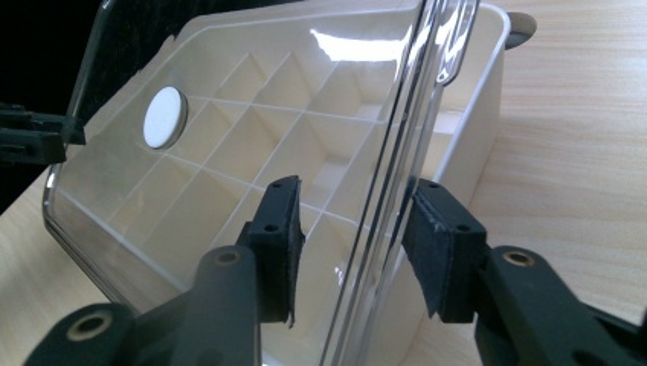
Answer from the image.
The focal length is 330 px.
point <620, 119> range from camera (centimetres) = 18.6
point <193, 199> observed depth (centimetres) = 23.6
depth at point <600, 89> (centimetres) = 20.1
